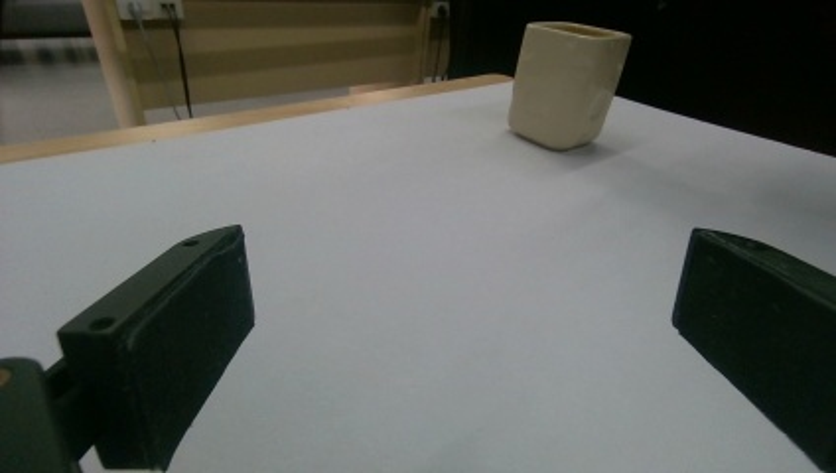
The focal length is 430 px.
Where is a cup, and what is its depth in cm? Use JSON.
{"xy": [572, 54], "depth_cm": 38.0}
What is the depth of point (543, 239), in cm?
29.7
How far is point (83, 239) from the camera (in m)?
0.249
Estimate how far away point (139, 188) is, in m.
0.300
